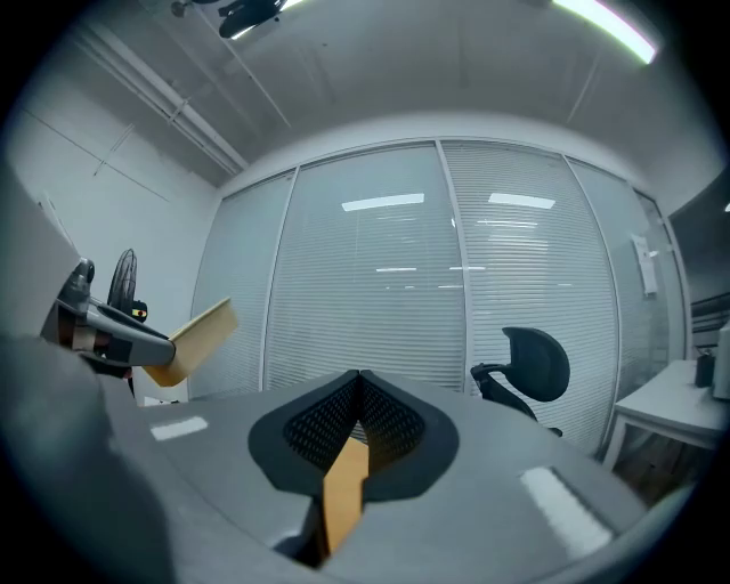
The camera's distance to point [280, 203] is greater than its distance to point [371, 285] by 0.303 metres.
In the real scene, point [481, 243] and point [280, 203] are separated by 1.304 metres, point to point.
The direct distance between point [299, 224] and point [477, 244] works out to 1.004 metres.
Relative to the camera, point [406, 229] sits at a depth of 0.816 metres.
The camera sees point [477, 244] at a depth of 0.706 metres.
